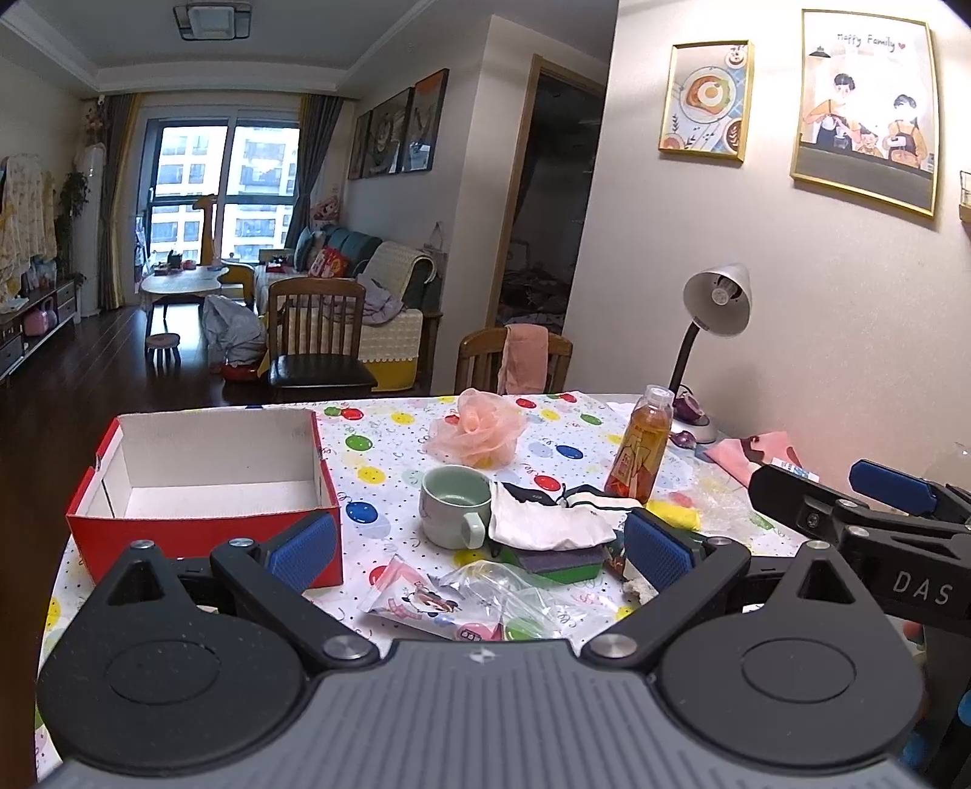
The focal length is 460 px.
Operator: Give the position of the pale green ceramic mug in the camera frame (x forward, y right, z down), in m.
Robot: (0.470, -0.014, 0.120)
